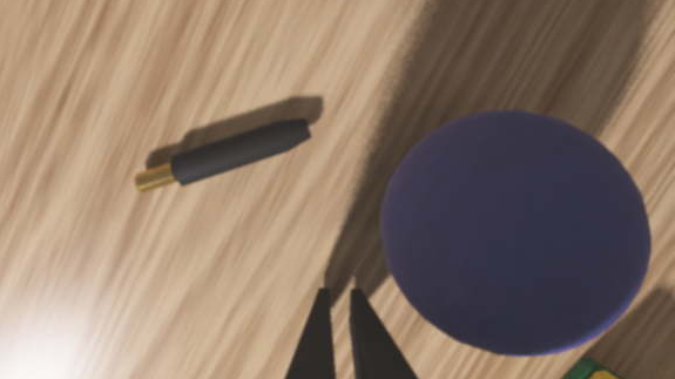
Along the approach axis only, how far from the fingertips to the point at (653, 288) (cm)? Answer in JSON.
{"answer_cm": 2.1}

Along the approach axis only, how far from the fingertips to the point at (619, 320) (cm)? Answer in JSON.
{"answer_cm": 1.9}

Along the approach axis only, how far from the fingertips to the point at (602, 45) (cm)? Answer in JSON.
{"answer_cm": 1.6}

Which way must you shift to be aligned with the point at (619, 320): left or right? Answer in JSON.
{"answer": "right"}

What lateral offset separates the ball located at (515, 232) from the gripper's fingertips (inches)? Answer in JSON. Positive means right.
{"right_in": 1.1}

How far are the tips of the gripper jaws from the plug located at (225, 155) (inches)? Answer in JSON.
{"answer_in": 2.3}

